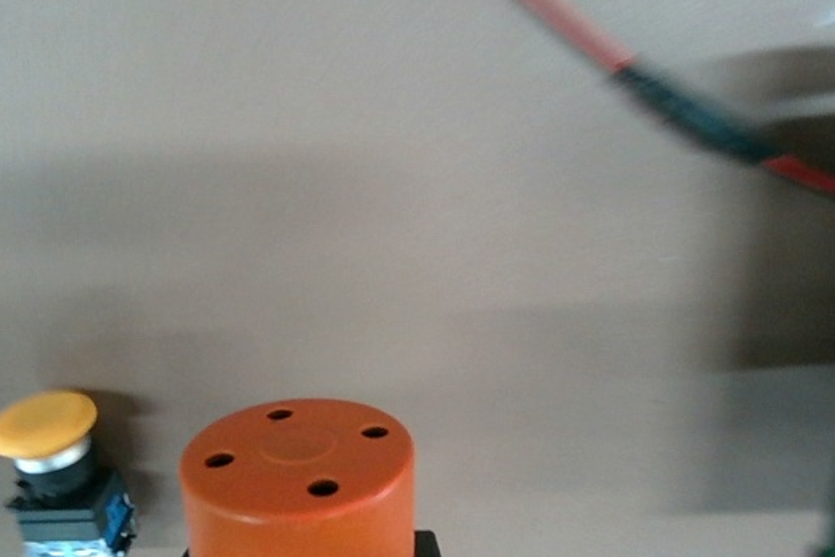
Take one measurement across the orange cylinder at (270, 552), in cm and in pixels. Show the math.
Real size ≈ 4.3 cm
Endpoints: (190, 552), (411, 552)
Size in pixels = 411 − 190 = 221 px
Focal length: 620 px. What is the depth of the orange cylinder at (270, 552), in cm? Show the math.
Distance = focal length × real size / size in pixels = 620 × 4.3 / 221 = 12.1 cm
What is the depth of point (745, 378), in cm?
24.6
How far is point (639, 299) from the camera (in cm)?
23.5
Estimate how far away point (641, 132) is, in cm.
21.2
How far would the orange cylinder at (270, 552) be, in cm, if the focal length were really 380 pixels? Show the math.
Distance = focal length × real size / size in pixels = 380 × 4.3 / 221 = 7.4 cm
